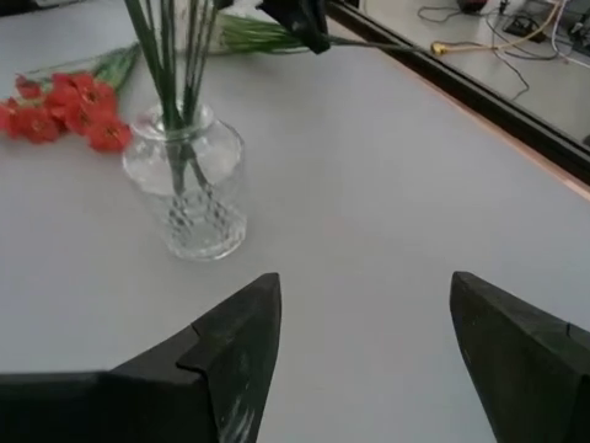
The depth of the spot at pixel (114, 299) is 10.5 in.
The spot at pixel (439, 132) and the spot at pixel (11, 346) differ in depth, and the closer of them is the spot at pixel (11, 346).
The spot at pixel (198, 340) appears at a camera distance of 2.7 in.
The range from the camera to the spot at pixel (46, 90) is 15.4 in.
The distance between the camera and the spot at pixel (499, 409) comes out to 3.1 in.
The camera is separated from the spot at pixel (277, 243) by 11.6 in.
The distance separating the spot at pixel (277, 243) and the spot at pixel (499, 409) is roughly 8.8 in.
